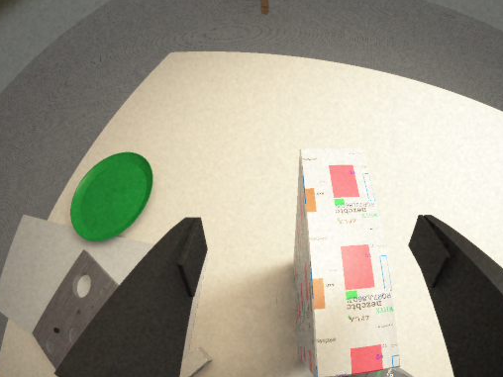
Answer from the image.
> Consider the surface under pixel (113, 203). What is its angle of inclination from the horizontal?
Roughly 0°.
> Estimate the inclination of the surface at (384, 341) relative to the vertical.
Roughly 90°.
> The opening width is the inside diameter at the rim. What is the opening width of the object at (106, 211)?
Roughly 19cm.
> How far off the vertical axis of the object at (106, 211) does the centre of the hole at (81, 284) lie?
Roughly 17cm.
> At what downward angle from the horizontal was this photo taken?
Roughly 57°.
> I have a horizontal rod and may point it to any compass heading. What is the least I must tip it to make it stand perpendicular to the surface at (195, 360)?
Roughly 90°.
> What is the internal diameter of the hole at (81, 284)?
Roughly 4cm.
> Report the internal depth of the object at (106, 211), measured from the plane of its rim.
Roughly 1cm.
